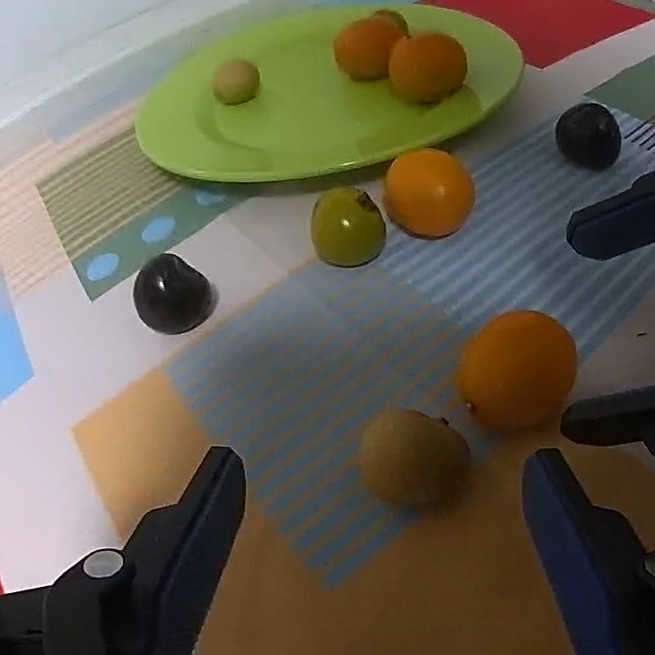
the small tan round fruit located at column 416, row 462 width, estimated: 28 millimeters
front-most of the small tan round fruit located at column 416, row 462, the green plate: the small tan round fruit
